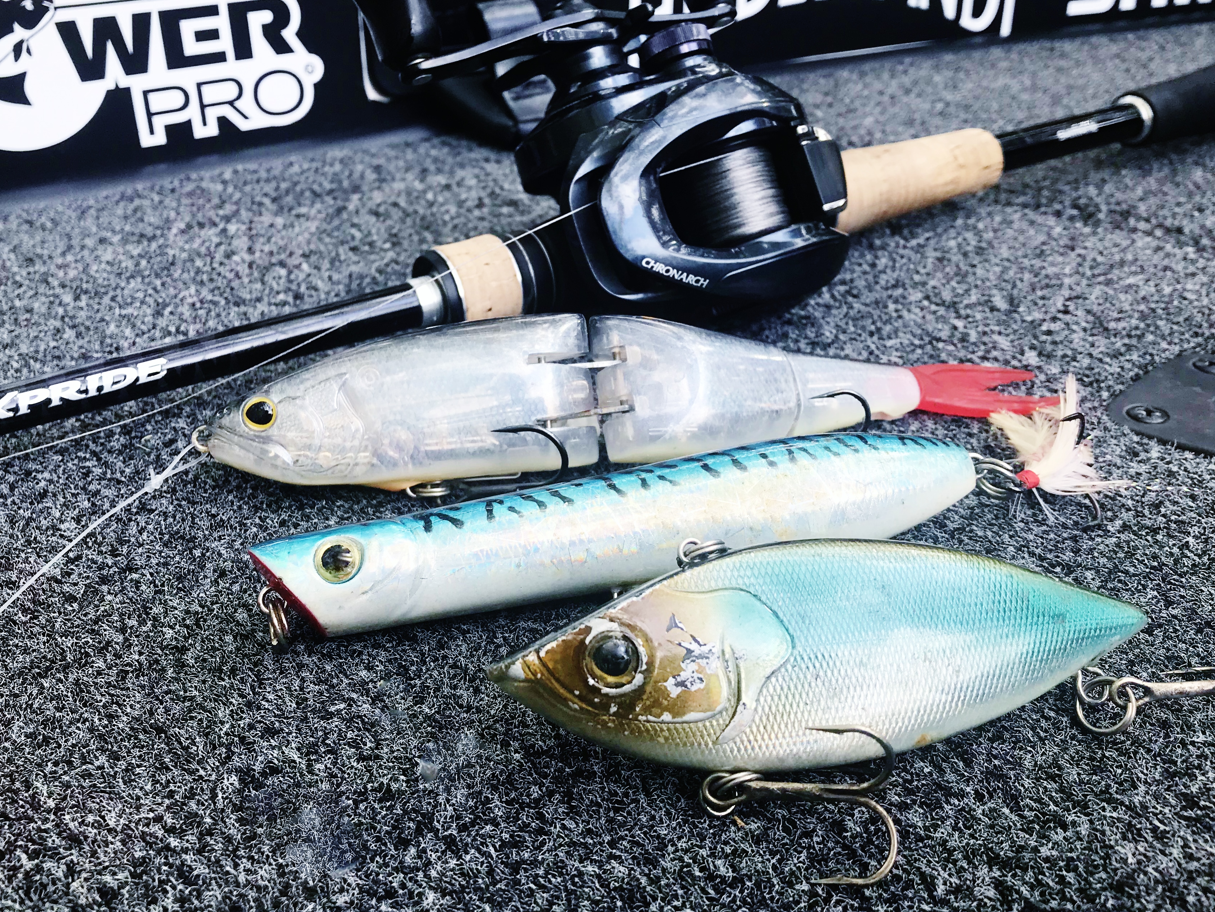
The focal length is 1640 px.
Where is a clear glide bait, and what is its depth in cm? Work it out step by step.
Position in the image: (563, 397)
Edge pixels: (199, 438), (1032, 376)
Apparent span = sqrt((1032 - 199)**2 + (438 - 376)**2) = 835 px
Real span ~ 18.1 cm
Depth = focal length * real span / apparent span = 1640 * 18.1 / 835 = 35.5 cm
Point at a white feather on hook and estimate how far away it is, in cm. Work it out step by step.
Position in the image: (1055, 446)
Edge pixels: (1007, 412), (1096, 493)
Apparent span = sqrt((1096 - 1007)**2 + (493 - 412)**2) = 120 px
Real span ~ 2.7 cm
Depth = focal length * real span / apparent span = 1640 * 2.7 / 120 = 36.9 cm
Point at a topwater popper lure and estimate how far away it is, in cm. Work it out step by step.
Position in the image: (637, 525)
Edge pixels: (265, 587), (1084, 442)
Apparent span = sqrt((1084 - 265)**2 + (587 - 442)**2) = 832 px
Real span ~ 16.4 cm
Depth = focal length * real span / apparent span = 1640 * 16.4 / 832 = 32.3 cm
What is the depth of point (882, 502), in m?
0.333
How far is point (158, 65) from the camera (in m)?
0.483
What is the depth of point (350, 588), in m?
0.312
